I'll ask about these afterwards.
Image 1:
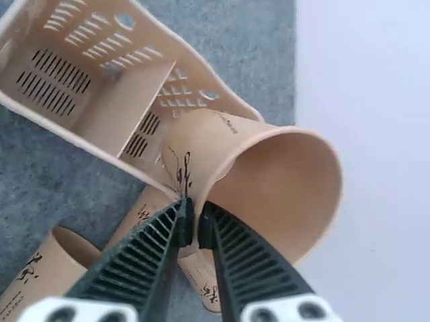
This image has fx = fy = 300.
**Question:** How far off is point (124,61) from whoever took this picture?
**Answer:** roughly 23.4cm

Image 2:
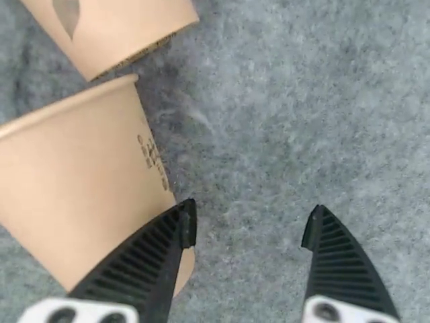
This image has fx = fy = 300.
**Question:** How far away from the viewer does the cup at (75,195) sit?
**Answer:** roughly 9.8cm

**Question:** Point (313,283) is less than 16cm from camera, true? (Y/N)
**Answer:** Y

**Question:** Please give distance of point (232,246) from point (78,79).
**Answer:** roughly 12.0cm

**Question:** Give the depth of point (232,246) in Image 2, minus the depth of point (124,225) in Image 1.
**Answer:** -11.5cm

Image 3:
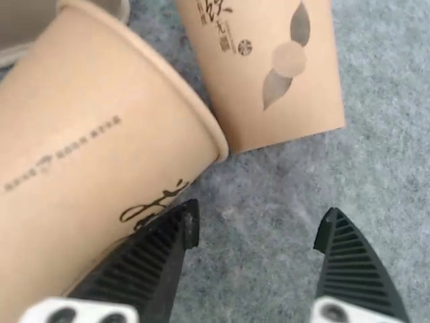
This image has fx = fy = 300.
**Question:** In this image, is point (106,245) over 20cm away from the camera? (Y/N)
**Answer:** N

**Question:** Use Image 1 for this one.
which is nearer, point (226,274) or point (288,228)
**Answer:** point (226,274)

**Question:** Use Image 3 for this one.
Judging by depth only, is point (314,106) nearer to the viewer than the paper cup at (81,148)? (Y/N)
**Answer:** N

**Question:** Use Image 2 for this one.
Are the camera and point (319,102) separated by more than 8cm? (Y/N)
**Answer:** Y

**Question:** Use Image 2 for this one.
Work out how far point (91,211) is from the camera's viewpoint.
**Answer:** roughly 10.3cm

